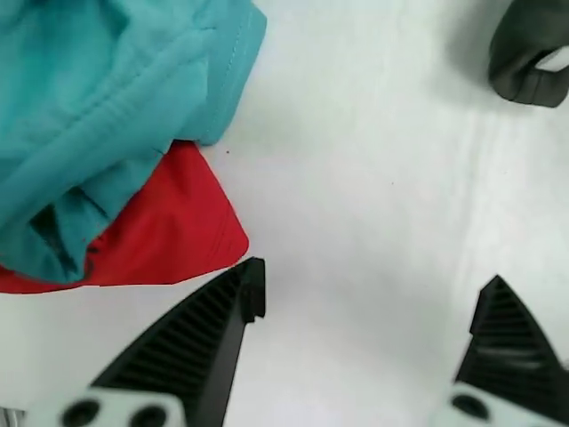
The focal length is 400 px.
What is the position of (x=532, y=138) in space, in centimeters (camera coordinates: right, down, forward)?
(11.3, -3.4, 18.3)

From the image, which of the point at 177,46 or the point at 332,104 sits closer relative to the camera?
the point at 177,46

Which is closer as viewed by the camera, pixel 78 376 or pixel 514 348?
pixel 514 348

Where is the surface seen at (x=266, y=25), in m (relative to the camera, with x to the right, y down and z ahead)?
(-0.008, -0.087, 0.186)

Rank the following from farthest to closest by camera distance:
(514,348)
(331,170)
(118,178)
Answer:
(331,170)
(118,178)
(514,348)

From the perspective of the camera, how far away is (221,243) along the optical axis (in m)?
0.202

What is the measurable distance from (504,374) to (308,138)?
0.138 metres

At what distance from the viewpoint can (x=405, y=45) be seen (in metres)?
0.180

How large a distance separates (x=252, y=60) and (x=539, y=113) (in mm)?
132

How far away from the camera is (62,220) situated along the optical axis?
0.505ft

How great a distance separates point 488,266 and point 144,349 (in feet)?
0.579

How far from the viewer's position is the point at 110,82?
0.404 ft

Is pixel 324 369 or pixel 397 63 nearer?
pixel 397 63

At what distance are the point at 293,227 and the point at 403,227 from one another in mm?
56

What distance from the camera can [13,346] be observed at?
10.49 inches

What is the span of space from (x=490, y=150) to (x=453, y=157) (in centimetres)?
1.6

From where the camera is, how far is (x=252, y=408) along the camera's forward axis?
0.823 ft

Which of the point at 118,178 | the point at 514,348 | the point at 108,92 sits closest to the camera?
the point at 514,348

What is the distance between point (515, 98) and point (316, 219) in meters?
0.104

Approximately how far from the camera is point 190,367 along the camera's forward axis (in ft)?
0.285

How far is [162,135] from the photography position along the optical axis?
0.146 metres

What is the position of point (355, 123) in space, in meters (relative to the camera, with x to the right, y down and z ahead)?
(0.034, -0.044, 0.193)

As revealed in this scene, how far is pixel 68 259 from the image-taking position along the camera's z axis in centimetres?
16.0
